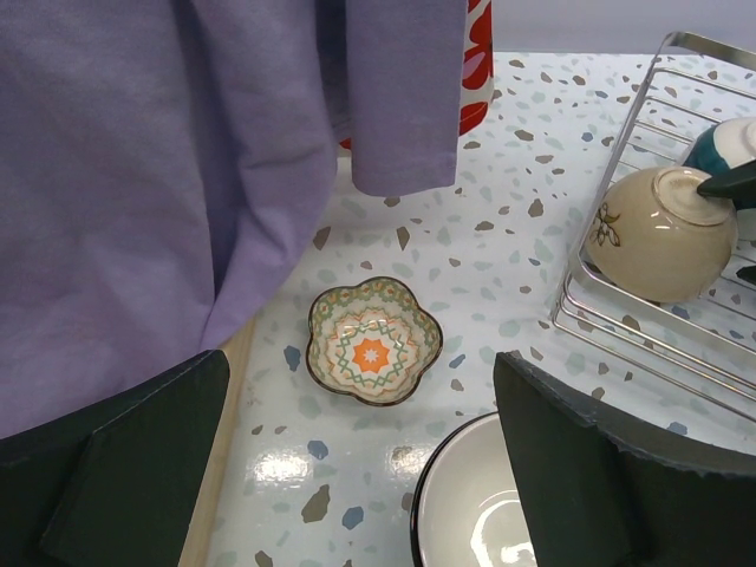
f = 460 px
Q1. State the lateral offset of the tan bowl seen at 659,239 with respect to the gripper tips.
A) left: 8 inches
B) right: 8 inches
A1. B)

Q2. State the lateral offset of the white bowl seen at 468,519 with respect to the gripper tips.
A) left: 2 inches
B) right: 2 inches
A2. B)

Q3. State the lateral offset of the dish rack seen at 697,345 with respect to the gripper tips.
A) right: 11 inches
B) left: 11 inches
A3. A)

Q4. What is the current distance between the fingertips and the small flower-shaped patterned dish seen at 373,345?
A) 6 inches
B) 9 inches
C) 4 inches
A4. B)

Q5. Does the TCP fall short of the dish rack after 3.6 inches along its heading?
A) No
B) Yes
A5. B)

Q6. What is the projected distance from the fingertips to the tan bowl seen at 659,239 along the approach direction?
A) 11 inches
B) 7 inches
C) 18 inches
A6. B)

